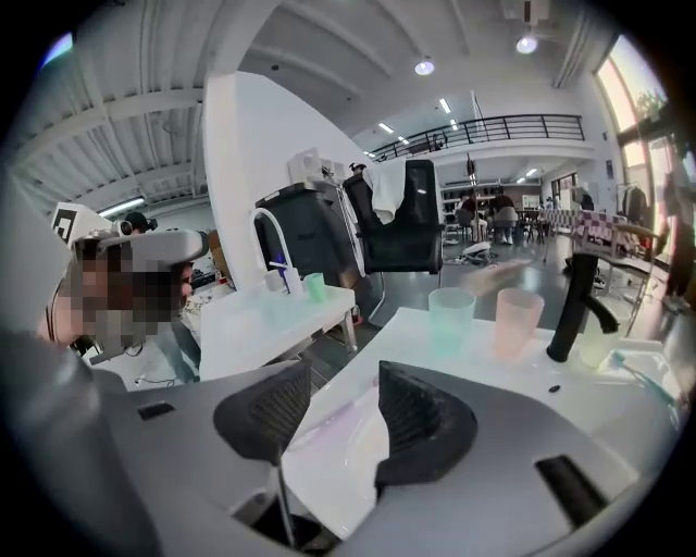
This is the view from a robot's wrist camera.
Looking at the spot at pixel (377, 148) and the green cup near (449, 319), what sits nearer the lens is the green cup near (449, 319).
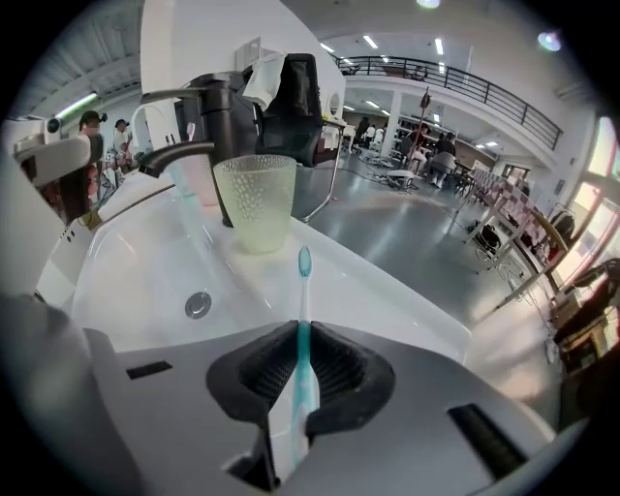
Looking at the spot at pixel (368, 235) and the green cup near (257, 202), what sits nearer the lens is the green cup near (257, 202).
